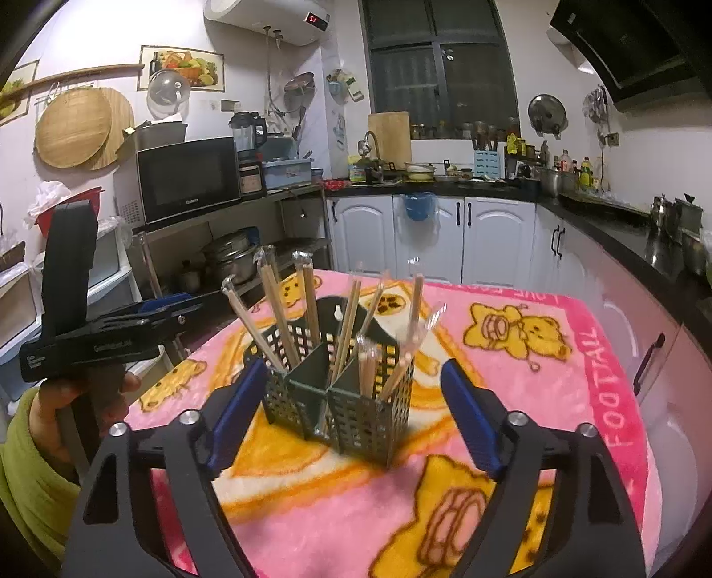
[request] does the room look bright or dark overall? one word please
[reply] bright
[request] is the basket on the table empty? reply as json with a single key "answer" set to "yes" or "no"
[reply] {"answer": "no"}
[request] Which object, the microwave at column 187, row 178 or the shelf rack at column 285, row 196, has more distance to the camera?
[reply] shelf rack
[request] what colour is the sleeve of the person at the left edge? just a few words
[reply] yellowish green
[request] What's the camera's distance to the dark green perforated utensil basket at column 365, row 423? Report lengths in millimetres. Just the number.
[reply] 239
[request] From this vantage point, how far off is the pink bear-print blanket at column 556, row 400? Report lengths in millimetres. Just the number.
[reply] 283
